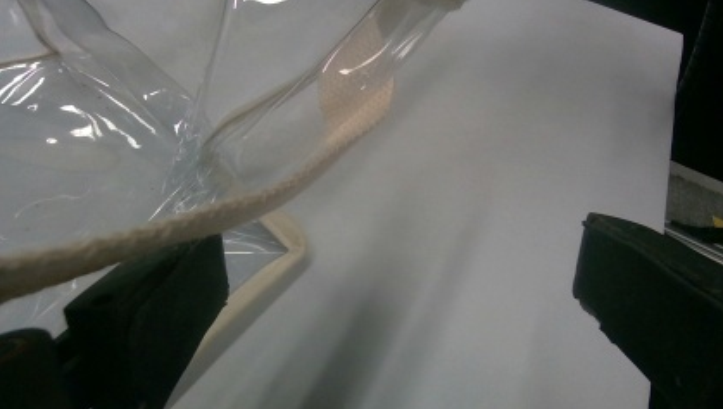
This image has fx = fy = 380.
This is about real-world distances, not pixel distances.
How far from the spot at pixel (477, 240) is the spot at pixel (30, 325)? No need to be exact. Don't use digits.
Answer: Eight inches
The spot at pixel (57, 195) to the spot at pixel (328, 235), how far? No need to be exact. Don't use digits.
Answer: Five inches
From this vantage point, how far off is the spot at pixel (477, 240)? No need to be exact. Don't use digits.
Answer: Eight inches
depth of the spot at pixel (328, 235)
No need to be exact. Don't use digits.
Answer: Seven inches
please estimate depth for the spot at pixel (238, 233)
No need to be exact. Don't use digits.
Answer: Seven inches
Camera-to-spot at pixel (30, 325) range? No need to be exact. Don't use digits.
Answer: Five inches
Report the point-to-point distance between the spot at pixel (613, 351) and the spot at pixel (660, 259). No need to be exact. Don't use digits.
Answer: Five inches
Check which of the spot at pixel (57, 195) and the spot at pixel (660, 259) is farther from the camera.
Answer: The spot at pixel (57, 195)
